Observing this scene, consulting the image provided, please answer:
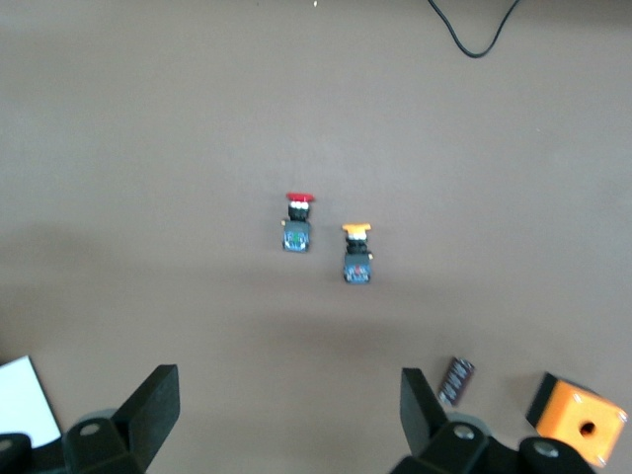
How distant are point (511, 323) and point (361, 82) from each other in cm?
39.9

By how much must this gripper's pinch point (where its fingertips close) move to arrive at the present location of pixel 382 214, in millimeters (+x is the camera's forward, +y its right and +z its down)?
(374, 101, -93)

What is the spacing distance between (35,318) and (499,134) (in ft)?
2.388

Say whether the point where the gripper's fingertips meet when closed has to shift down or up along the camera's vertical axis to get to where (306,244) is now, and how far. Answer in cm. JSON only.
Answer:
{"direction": "up", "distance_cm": 5.2}

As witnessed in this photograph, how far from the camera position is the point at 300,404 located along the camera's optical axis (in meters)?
0.563

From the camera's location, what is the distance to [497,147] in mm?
524

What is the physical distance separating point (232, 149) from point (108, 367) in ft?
1.239

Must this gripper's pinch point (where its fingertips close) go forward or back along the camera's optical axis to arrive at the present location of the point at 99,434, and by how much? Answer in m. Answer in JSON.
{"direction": "back", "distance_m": 0.060}

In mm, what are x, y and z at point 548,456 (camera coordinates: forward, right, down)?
(93, 56, 53)

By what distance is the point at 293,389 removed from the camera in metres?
0.562

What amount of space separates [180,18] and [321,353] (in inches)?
20.27

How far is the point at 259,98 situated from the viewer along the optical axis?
0.533 meters

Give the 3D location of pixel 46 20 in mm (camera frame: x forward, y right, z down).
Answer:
(537, -385, -309)

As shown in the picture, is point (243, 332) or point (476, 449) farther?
point (243, 332)

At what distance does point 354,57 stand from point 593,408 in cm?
55.6

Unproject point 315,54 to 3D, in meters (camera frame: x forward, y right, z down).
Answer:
(0.525, -0.004, -0.254)

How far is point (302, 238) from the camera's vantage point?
51.7cm

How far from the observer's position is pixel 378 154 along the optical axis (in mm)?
532

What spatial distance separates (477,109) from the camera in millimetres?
521

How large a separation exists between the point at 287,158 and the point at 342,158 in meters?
0.076

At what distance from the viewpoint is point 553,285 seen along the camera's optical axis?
0.534m

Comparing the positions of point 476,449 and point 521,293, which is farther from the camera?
point 521,293

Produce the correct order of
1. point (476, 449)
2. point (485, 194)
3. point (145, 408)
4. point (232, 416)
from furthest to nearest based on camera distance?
point (232, 416) → point (485, 194) → point (145, 408) → point (476, 449)

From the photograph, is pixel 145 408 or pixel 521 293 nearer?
pixel 145 408

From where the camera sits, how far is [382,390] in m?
0.556

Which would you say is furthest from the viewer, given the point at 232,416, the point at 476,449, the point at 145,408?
the point at 232,416

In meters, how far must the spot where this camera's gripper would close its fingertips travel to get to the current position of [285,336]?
0.403
